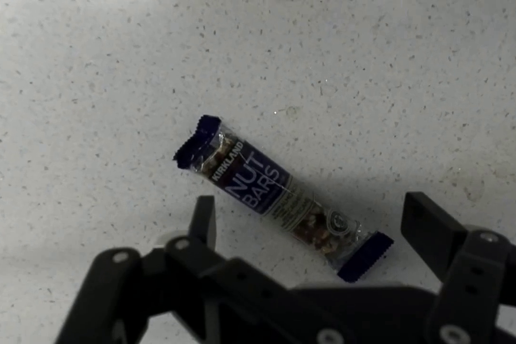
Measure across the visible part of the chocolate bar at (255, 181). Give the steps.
Real size ≈ 16.0 cm
Edge pixels: (191, 136), (373, 265)
Size in the image = √((373 − 191)² + (265 − 136)²) = 223 px
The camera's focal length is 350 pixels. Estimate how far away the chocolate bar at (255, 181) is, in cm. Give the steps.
Depth = focal length × real size ÷ size in the image = 350 × 16.0 ÷ 223 = 25.1 cm
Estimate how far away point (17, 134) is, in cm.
23.2
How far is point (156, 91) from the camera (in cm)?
23.1
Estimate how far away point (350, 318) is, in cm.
8.3
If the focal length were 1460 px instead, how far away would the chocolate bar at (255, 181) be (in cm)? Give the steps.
Depth = focal length × real size ÷ size in the image = 1460 × 16.0 ÷ 223 = 104.8 cm
